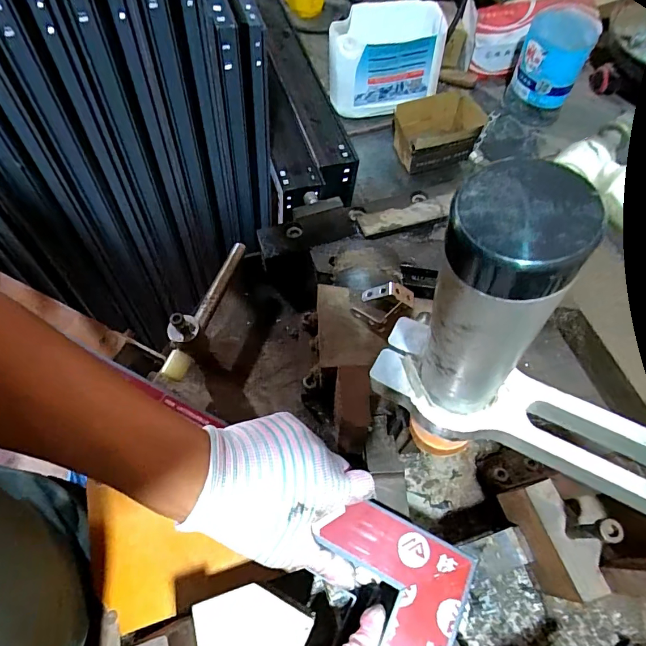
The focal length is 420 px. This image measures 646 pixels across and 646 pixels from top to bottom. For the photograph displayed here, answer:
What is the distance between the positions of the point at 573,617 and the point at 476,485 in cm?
12.1

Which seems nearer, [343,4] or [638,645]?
[638,645]

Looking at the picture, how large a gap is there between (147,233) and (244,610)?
57.3 cm

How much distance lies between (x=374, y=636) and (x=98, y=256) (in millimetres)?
637

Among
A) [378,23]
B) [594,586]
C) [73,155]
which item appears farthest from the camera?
[378,23]

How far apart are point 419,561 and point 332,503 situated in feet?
0.264

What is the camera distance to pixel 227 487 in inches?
11.18

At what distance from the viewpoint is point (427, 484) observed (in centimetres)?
40.0

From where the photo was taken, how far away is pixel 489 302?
0.376 feet

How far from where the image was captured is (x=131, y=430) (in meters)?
0.276

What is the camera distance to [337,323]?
0.373 metres

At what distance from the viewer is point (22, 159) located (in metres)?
0.518

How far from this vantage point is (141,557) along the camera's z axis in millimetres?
369

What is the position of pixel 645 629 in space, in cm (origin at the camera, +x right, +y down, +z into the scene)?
(26.5, 25.3, 34.8)

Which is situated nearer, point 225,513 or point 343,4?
point 225,513

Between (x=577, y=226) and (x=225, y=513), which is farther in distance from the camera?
(x=225, y=513)

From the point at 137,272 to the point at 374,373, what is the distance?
0.624 metres

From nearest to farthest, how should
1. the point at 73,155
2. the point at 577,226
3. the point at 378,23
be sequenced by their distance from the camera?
1. the point at 577,226
2. the point at 73,155
3. the point at 378,23

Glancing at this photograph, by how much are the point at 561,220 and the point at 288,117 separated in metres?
0.774

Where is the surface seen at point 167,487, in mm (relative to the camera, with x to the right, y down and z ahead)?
(-101, 106, 273)

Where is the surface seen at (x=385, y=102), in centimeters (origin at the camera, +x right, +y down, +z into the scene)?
(12.2, -42.9, 82.4)

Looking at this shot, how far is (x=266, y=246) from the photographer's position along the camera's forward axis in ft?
1.555

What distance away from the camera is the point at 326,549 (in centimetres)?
31.0
